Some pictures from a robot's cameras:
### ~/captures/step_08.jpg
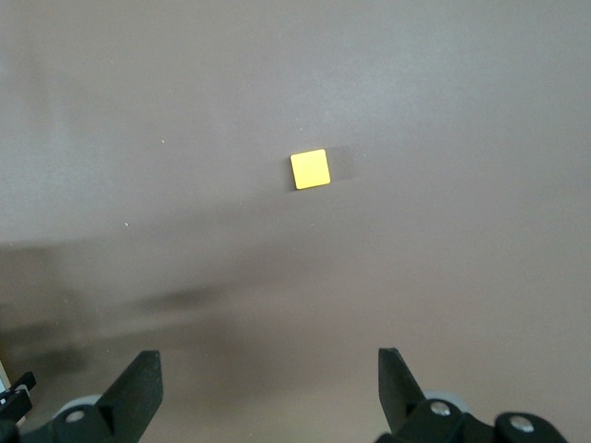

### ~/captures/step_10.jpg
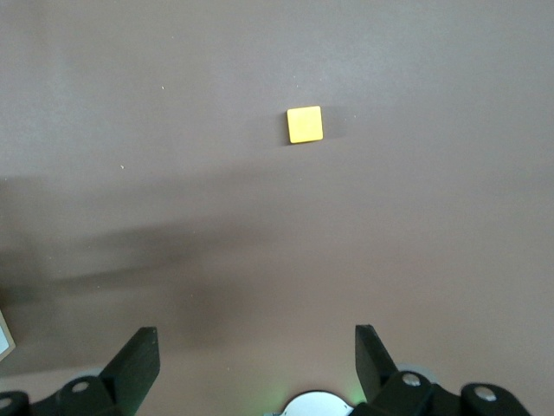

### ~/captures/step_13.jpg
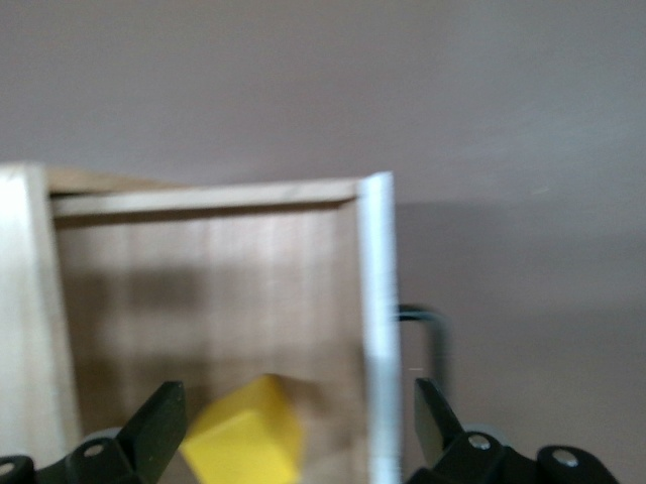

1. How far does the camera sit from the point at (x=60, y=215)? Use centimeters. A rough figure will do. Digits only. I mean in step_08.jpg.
61
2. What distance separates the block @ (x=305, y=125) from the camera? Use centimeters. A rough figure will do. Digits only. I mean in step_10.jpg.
51
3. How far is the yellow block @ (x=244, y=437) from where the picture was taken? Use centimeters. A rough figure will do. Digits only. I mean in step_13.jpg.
18
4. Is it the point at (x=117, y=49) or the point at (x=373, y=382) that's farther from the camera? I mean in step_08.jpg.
point at (x=373, y=382)
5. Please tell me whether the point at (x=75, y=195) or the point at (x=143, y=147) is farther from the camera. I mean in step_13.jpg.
point at (x=143, y=147)
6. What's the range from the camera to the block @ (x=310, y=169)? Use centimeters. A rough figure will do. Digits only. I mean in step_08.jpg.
53
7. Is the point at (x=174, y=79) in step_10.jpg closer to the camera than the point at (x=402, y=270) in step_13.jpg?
No.
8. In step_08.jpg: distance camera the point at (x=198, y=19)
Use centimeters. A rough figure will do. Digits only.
54
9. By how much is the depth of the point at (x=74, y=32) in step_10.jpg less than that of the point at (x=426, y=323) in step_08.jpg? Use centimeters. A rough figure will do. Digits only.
10
